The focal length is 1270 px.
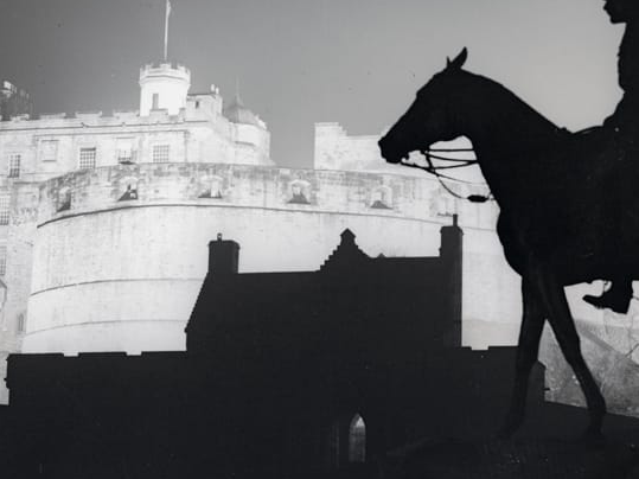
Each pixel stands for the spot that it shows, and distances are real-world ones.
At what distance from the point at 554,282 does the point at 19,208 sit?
71084mm

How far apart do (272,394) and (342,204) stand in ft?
70.2

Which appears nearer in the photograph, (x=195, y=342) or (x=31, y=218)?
(x=195, y=342)

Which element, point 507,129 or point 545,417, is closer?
point 507,129

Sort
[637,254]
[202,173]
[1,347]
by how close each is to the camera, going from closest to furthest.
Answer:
[637,254] → [202,173] → [1,347]

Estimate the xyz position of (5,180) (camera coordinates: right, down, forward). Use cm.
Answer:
(-1863, -355, 7761)

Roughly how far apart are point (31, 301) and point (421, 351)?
3058 cm

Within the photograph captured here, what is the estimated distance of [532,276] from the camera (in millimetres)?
7144

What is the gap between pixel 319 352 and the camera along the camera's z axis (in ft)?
114

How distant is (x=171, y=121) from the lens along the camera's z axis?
256ft

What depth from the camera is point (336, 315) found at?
35065mm

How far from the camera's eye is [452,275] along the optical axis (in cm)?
3589

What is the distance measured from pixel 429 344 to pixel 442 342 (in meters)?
0.45

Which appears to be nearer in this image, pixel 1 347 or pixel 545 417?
pixel 545 417

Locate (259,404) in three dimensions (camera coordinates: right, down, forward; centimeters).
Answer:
(-159, 443, 3456)

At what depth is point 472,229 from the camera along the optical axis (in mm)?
56172

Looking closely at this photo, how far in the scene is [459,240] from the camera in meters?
39.6

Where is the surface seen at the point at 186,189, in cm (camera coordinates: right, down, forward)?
(-561, -216, 5464)

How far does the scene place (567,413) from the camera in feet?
101

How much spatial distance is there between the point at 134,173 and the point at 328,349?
75.8ft

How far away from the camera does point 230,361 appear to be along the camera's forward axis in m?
34.8

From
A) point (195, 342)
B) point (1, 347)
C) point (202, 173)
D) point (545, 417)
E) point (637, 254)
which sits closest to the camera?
point (637, 254)

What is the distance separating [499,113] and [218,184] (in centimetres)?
4776
